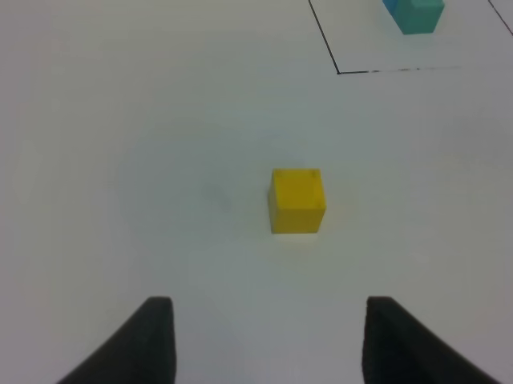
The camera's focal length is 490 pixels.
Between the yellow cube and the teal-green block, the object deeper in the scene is the teal-green block.
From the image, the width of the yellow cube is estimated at 4.7 cm.
